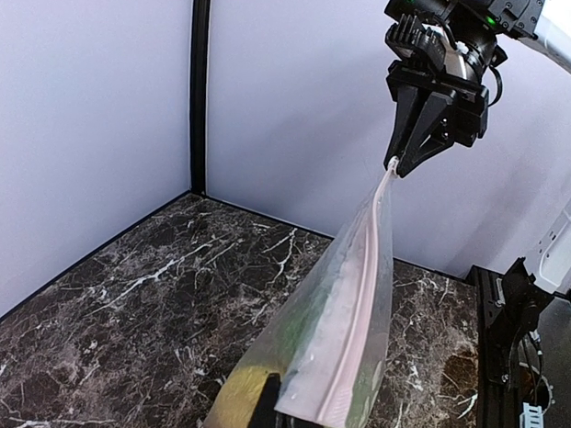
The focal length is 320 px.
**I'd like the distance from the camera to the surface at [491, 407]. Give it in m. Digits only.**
0.327

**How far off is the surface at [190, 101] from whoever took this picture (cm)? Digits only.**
72.1

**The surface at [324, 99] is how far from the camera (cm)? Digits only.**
62.0

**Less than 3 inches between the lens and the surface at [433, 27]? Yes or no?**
No

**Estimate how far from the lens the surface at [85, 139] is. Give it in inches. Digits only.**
19.0

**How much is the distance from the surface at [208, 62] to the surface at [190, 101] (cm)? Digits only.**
10.5

